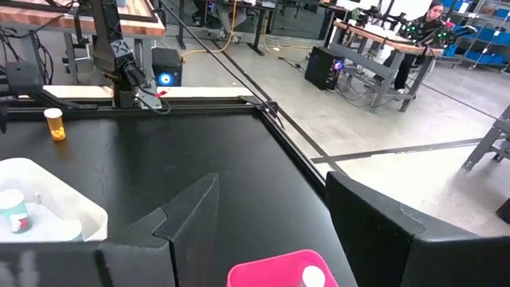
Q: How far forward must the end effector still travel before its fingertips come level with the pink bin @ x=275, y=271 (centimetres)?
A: 14.4
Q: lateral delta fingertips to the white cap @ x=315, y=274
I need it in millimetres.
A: 63 right
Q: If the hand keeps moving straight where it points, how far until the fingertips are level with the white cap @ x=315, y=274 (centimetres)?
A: 13.5
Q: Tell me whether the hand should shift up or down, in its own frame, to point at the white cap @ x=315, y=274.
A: down
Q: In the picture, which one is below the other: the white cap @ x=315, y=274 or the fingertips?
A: the white cap @ x=315, y=274
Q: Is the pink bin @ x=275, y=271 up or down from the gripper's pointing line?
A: down
